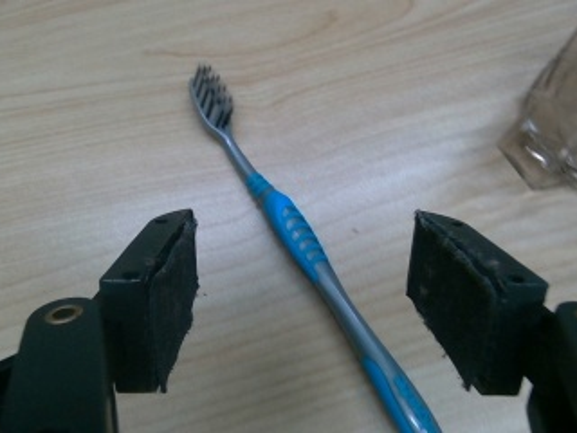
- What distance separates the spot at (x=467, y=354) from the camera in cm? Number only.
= 7.8
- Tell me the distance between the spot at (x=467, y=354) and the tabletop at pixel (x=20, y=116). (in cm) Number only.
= 20.1
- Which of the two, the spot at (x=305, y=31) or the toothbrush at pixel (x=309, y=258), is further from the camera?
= spot at (x=305, y=31)
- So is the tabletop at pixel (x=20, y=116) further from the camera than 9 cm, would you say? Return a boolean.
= True
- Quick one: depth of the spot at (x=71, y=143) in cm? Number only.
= 17.1
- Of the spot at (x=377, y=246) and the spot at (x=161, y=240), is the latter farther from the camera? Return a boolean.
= False
